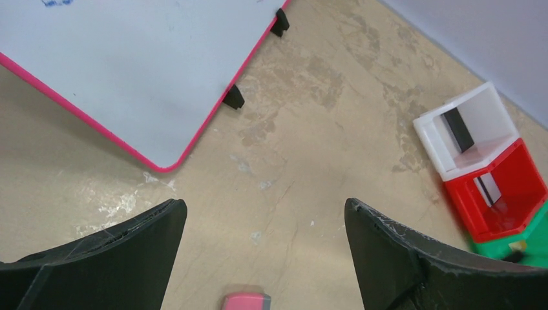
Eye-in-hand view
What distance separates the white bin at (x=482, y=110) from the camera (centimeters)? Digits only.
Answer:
53.9
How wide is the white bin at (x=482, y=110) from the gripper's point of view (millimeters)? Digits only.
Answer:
125
